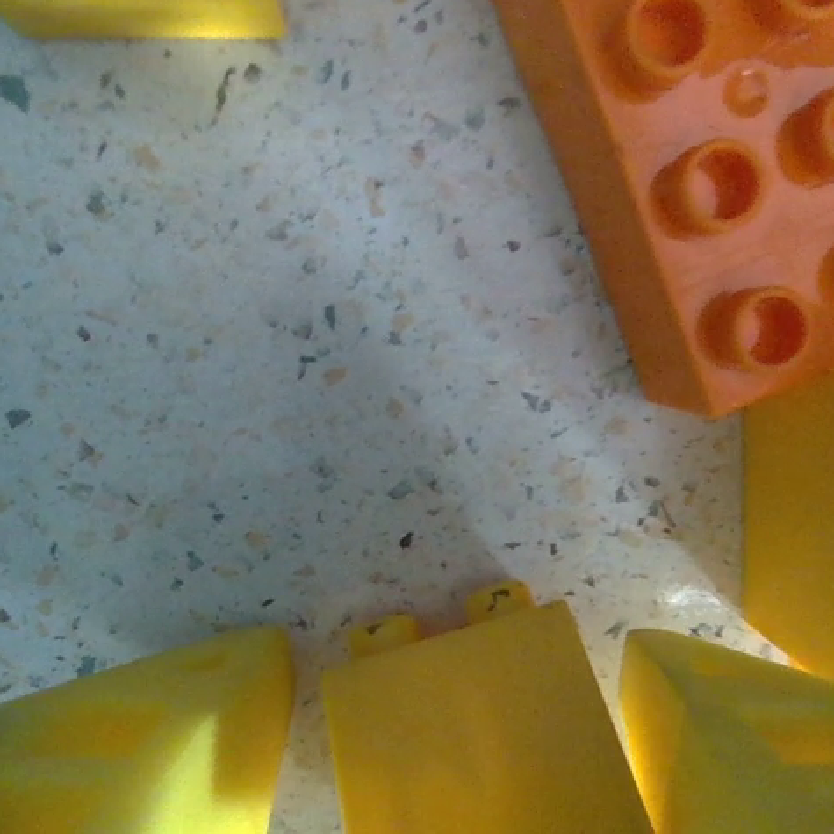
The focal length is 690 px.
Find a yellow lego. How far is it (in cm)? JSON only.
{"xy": [474, 729], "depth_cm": 7.6}
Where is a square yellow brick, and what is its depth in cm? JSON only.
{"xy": [155, 25], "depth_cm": 7.9}
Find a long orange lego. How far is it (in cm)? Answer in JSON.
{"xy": [724, 123], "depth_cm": 7.1}
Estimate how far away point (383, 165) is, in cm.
8.7
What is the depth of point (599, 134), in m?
0.074
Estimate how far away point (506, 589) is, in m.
0.093
